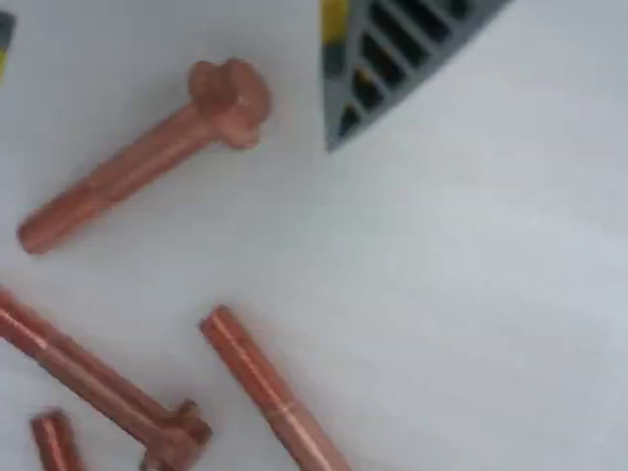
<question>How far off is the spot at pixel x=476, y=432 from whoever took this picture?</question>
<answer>13.9 centimeters</answer>
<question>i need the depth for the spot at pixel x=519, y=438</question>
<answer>13.8 centimeters</answer>
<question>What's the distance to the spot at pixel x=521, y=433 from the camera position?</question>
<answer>13.8 centimeters</answer>
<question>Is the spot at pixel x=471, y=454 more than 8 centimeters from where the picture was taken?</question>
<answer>yes</answer>
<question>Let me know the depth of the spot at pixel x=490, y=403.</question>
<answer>13.9 centimeters</answer>
